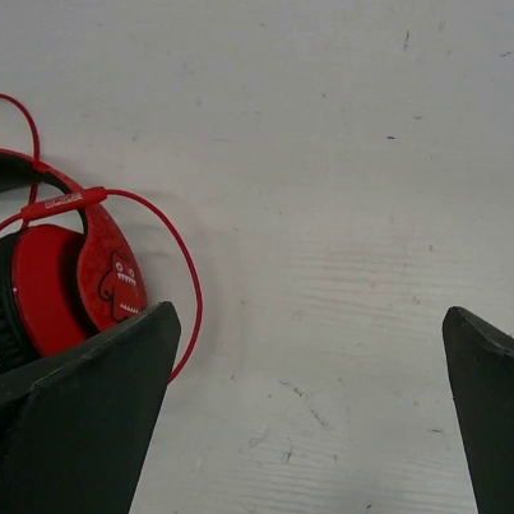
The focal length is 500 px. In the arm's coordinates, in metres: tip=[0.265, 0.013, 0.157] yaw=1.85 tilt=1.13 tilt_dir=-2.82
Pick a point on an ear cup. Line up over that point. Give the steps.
Ear cup: at (8, 341)
Spot straight below the gripper: (342, 351)
Gap right in the image ≈ -0.144 m
Gap up in the image ≈ 0.000 m
Image right, in the arm's axes = (cos(yaw), sin(yaw)) = (cos(1.85), sin(1.85)) = (-0.276, 0.961)
Image up, in the arm's axes = (-sin(yaw), cos(yaw)) = (-0.961, -0.276)
Move = gap right × image right + gap up × image up = -0.144 × (-0.276, 0.961) + 0.000 × (-0.961, -0.276) = (0.040, -0.138) m
Target = tip + move = (0.265, 0.013) + (0.040, -0.138) = (0.305, -0.125) m
Length of the move = √(0.040² + (-0.138)²) = 0.144 m
Lined up to begin with (within 0.02 m)? 0.144 ≥ 0.02, so no
